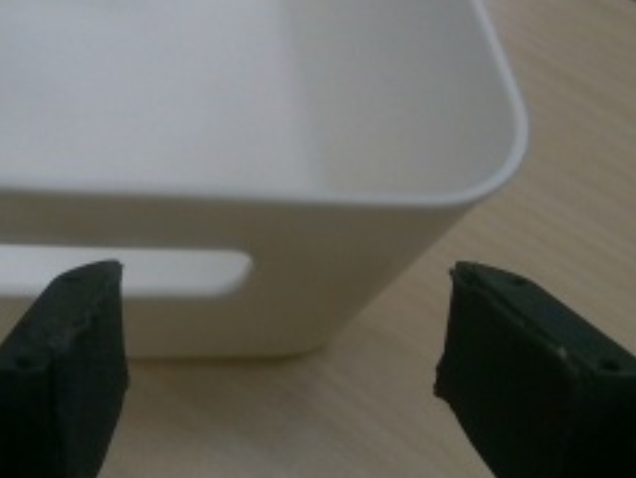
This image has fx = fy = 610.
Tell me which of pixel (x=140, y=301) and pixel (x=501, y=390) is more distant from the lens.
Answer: Pixel (x=140, y=301).
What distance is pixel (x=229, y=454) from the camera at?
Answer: 175mm.
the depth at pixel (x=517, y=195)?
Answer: 283mm.
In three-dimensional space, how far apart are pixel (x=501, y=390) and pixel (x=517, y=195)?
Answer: 209mm.
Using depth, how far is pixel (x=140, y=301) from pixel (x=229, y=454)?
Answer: 71mm.
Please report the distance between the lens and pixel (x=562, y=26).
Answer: 383mm.
